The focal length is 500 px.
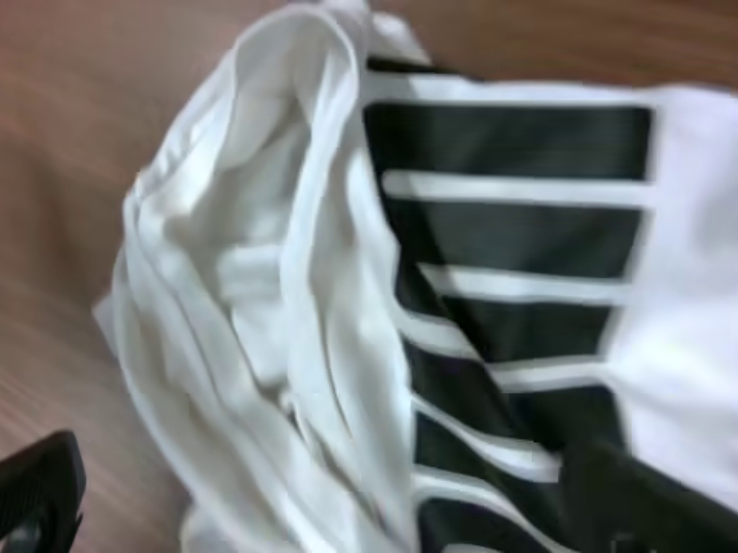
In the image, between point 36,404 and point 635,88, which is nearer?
point 635,88

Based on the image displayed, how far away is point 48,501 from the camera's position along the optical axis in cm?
7.9

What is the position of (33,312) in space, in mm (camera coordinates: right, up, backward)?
(-183, -20, -258)

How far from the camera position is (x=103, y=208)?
0.248 m

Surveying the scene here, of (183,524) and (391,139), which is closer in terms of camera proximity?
(391,139)

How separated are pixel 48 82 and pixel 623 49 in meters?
0.280

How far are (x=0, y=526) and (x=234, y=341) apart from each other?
0.424 ft

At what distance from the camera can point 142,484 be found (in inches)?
9.45

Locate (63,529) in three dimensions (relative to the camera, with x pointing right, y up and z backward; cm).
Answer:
(-5.4, -4.5, -8.4)

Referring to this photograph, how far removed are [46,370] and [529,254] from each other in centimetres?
24.9

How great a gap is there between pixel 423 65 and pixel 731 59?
0.109 m

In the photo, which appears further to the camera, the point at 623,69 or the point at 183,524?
the point at 183,524

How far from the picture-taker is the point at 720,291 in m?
0.177

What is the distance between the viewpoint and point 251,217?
201 millimetres

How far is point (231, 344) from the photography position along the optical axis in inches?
7.70

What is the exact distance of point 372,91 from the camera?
20.6 centimetres

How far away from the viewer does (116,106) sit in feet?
0.813
